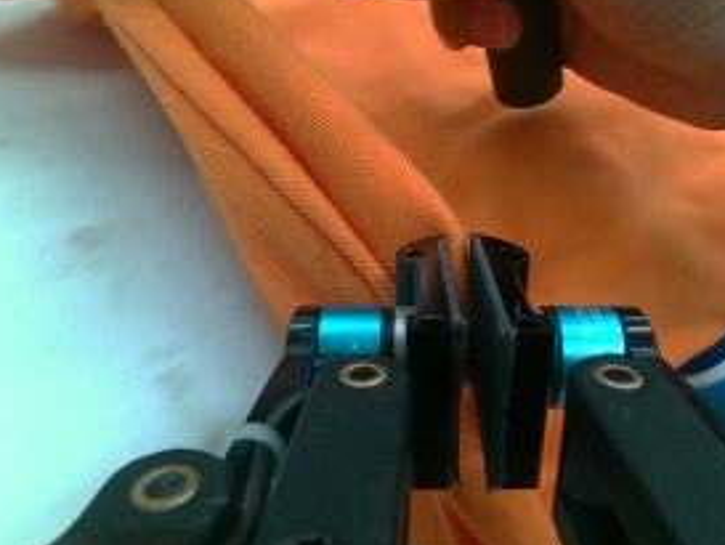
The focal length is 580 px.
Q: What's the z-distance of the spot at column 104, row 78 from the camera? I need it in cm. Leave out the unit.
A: 20.5
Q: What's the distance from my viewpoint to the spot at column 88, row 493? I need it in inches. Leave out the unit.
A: 4.7
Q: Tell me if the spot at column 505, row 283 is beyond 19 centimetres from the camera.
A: no
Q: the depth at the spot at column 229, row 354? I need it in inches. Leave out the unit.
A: 5.7
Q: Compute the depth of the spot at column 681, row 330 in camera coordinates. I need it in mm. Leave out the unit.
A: 165
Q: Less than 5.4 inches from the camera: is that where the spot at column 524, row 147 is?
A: no
